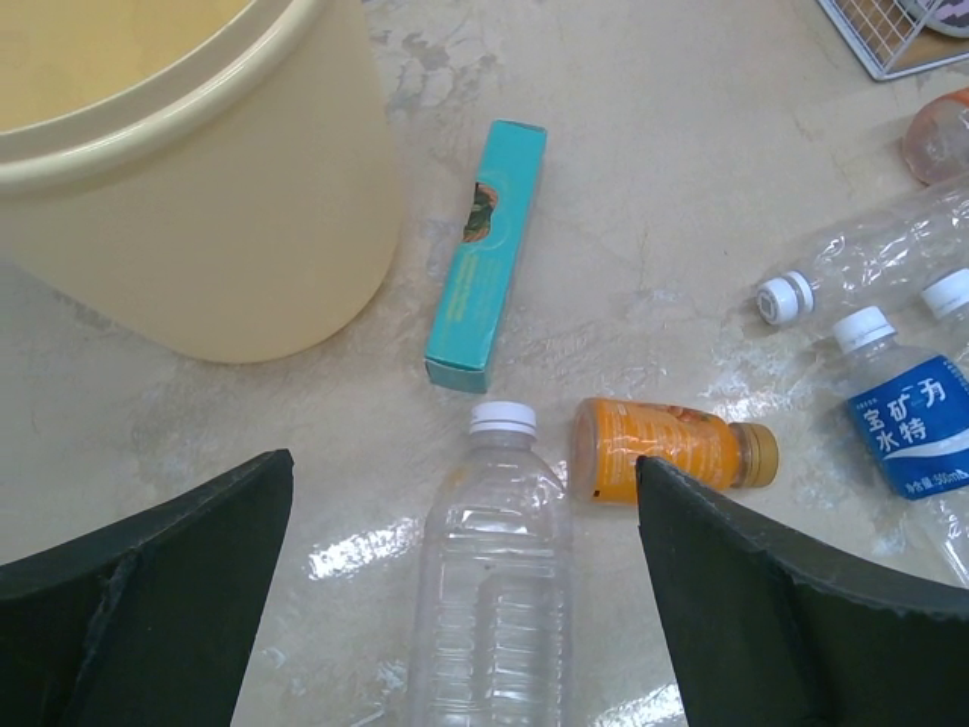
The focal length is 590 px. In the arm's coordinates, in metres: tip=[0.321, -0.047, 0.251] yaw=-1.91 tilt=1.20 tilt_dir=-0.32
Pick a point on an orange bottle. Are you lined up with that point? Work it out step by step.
Orange bottle: pixel (613, 432)
Going straight down, the gripper lands at: (491, 529)
Error right in the picture ≈ 0.068 m
Error up in the picture ≈ 0.053 m
Picture right, in the arm's axes = (cos(yaw), sin(yaw)) = (cos(-1.91), sin(-1.91)) = (-0.333, -0.943)
Picture up, in the arm's axes = (-sin(yaw), cos(yaw)) = (0.943, -0.333)
Move = error right × picture right + error up × picture up = 0.068 × (-0.333, -0.943) + 0.053 × (0.943, -0.333) = (0.027, -0.082) m
New position = tip + move = (0.321, -0.047) + (0.027, -0.082) = (0.348, -0.129) m
Distance to move = √(0.027² + (-0.082)²) = 0.086 m
Lined up (within 0.02 m)? 0.086 ≥ 0.02, so no
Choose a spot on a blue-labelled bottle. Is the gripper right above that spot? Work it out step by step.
Blue-labelled bottle: pixel (910, 393)
Going straight down, the gripper lands at: (491, 529)
Error right in the picture ≈ 0.243 m
Error up in the picture ≈ 0.075 m
Picture right, in the arm's axes = (cos(yaw), sin(yaw)) = (cos(-1.91), sin(-1.91)) = (-0.333, -0.943)
Picture up, in the arm's axes = (-sin(yaw), cos(yaw)) = (0.943, -0.333)
Move = error right × picture right + error up × picture up = 0.243 × (-0.333, -0.943) + 0.075 × (0.943, -0.333) = (-0.010, -0.254) m
New position = tip + move = (0.321, -0.047) + (-0.010, -0.254) = (0.311, -0.301) m
Distance to move = √((-0.010)² + (-0.254)²) = 0.254 m
Lined up (within 0.02 m)? 0.254 ≥ 0.02, so no
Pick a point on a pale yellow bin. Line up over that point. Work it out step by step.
Pale yellow bin: pixel (200, 182)
Going straight down, the gripper lands at: (491, 529)
Error right in the picture ≈ -0.103 m
Error up in the picture ≈ 0.115 m
Picture right, in the arm's axes = (cos(yaw), sin(yaw)) = (cos(-1.91), sin(-1.91)) = (-0.333, -0.943)
Picture up, in the arm's axes = (-sin(yaw), cos(yaw)) = (0.943, -0.333)
Move = error right × picture right + error up × picture up = -0.103 × (-0.333, -0.943) + 0.115 × (0.943, -0.333) = (0.143, 0.059) m
New position = tip + move = (0.321, -0.047) + (0.143, 0.059) = (0.464, 0.012) m
Distance to move = √(0.143² + 0.059²) = 0.155 m
Lined up already (within 0.02 m)? 0.155 ≥ 0.02, so no
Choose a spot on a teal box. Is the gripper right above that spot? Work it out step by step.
Teal box: pixel (459, 352)
Going straight down, the gripper lands at: (491, 529)
Error right in the picture ≈ -0.020 m
Error up in the picture ≈ 0.108 m
Picture right, in the arm's axes = (cos(yaw), sin(yaw)) = (cos(-1.91), sin(-1.91)) = (-0.333, -0.943)
Picture up, in the arm's axes = (-sin(yaw), cos(yaw)) = (0.943, -0.333)
Move = error right × picture right + error up × picture up = -0.020 × (-0.333, -0.943) + 0.108 × (0.943, -0.333) = (0.109, -0.017) m
New position = tip + move = (0.321, -0.047) + (0.109, -0.017) = (0.430, -0.064) m
Distance to move = √(0.109² + (-0.017)²) = 0.110 m
Lined up (within 0.02 m)? 0.110 ≥ 0.02, so no
